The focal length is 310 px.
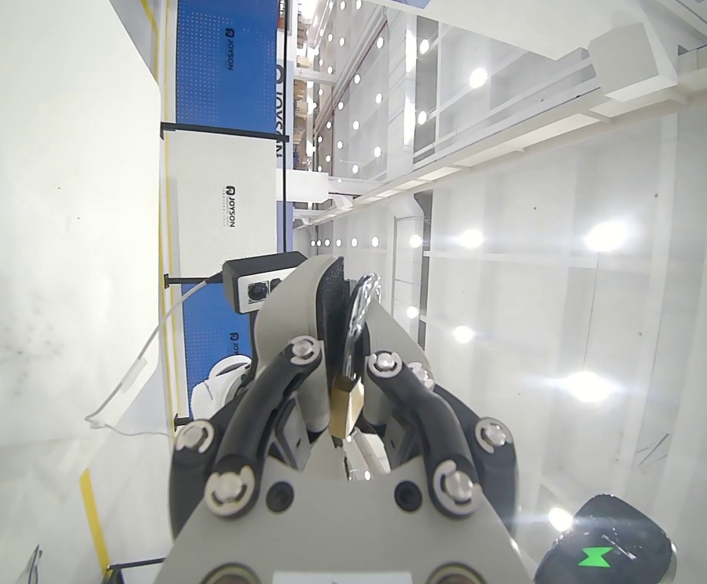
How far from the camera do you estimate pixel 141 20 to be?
199.4 cm

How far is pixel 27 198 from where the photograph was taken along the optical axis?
0.800 feet

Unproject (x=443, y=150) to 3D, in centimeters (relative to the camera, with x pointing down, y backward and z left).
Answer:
(-234.0, -493.4, -149.1)

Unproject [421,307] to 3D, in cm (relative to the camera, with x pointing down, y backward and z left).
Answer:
(30.8, -595.9, -133.0)

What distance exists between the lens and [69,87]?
0.288 meters

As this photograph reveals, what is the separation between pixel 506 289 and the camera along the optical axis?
15.144 ft

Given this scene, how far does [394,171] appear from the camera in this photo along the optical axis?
5.772 metres

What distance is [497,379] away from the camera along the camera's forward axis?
15.900 feet

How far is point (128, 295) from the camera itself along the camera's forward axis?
0.478 meters

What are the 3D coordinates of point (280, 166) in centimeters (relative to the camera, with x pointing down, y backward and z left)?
(-121.5, -290.8, 70.9)

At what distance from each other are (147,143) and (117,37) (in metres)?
0.183

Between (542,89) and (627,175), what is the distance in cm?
159.0

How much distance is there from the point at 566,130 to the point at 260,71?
4.019 m

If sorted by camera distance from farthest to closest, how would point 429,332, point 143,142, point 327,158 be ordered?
point 327,158 > point 429,332 > point 143,142

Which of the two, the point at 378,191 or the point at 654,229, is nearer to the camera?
the point at 654,229

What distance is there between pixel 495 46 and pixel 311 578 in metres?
5.739

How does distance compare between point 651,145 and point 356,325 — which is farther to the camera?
point 651,145

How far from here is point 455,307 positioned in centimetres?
535.6

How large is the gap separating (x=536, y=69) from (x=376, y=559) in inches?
212.63

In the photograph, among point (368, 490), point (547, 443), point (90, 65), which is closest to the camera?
point (368, 490)

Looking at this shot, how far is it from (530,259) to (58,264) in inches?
196.56

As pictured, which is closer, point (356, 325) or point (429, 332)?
point (356, 325)

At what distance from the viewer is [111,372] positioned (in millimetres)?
425
